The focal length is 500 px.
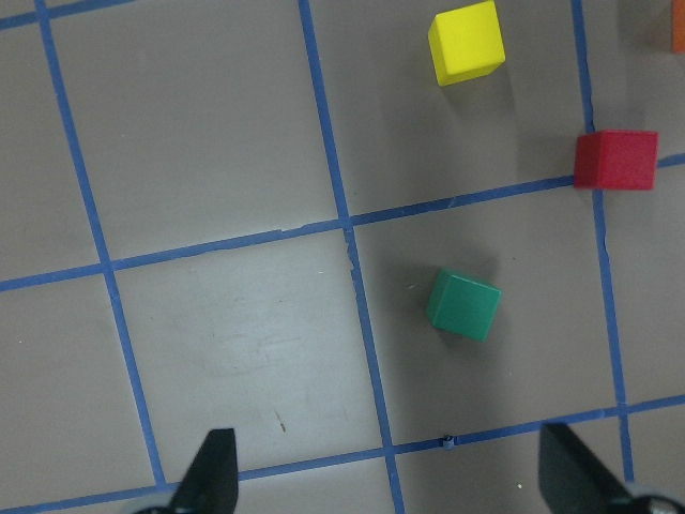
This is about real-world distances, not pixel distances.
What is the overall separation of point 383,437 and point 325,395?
74 mm

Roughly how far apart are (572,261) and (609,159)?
0.11 metres

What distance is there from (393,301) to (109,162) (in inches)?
11.93

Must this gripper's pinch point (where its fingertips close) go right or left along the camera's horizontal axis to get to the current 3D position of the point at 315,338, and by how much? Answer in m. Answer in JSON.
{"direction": "left", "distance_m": 0.043}

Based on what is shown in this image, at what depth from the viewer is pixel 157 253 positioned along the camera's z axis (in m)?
0.48

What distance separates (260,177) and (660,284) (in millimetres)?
403

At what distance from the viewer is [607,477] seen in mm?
113

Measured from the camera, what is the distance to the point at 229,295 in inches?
19.29

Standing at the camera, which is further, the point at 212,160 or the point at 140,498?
the point at 140,498

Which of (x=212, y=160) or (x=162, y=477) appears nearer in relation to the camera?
(x=212, y=160)

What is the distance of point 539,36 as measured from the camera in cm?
45.3

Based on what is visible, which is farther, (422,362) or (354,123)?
(422,362)

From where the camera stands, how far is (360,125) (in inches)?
18.31

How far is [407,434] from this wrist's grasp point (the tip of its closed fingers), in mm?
372

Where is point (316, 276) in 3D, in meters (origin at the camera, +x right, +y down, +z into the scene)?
(-0.028, 0.017, 0.486)

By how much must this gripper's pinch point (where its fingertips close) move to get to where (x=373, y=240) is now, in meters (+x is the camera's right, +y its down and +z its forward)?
(0.014, -0.076, 0.320)

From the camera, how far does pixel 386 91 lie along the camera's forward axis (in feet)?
1.51

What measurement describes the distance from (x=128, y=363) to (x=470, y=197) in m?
0.38

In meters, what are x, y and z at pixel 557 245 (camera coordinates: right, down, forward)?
(0.205, -0.013, 0.480)

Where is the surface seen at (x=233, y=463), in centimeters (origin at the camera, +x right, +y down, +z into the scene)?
(-3.2, 5.9, 14.3)

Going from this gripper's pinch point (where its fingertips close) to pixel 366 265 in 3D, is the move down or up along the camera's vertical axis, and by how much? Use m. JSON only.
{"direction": "up", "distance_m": 0.052}

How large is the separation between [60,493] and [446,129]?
21.40 inches

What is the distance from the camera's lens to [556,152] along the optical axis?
0.47 metres

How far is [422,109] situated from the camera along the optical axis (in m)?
0.46

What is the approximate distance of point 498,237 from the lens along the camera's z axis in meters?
0.48
